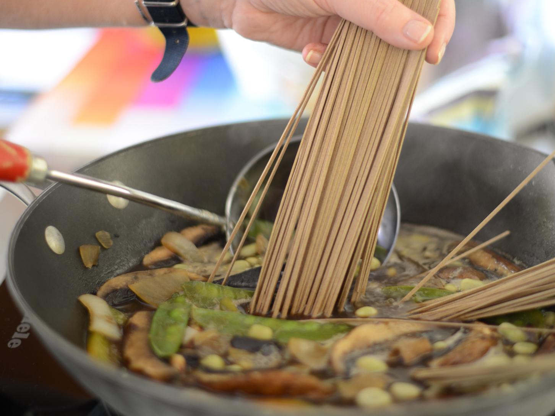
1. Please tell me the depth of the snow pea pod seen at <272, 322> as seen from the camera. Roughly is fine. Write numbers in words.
fifty-eight centimetres
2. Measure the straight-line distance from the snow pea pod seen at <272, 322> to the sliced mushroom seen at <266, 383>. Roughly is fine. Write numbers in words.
six centimetres
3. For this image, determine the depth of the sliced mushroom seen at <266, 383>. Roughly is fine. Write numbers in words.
fifty-three centimetres
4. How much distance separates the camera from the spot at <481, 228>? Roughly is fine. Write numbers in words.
seventy centimetres
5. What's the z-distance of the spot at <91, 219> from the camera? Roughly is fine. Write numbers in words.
sixty-five centimetres
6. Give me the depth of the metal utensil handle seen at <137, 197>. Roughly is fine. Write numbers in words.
sixty-one centimetres
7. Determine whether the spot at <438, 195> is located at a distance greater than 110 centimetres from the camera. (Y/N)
N
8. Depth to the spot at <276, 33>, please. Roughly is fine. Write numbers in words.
seventy-four centimetres
